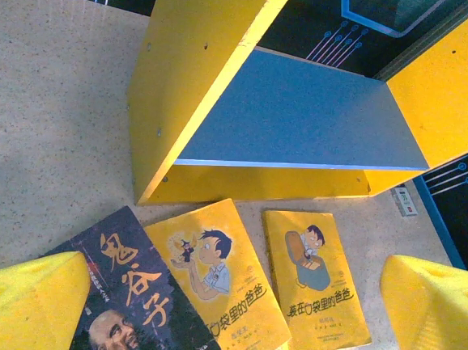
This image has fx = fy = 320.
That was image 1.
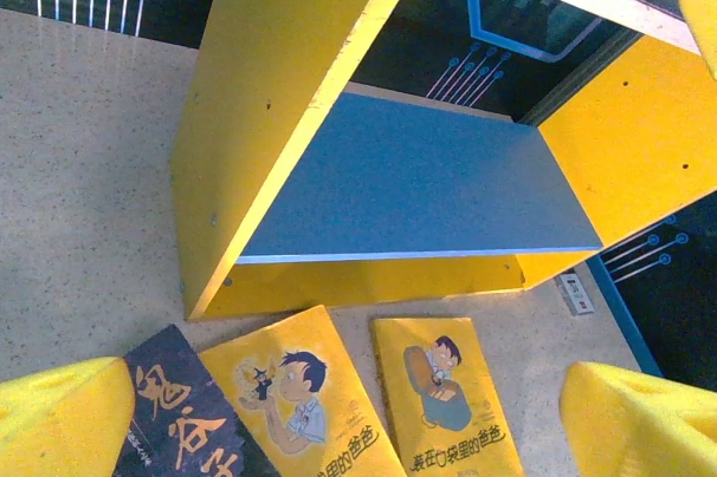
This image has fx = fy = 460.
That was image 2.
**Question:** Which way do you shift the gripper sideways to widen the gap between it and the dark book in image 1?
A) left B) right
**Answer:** B)

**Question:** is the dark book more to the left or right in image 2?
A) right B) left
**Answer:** B)

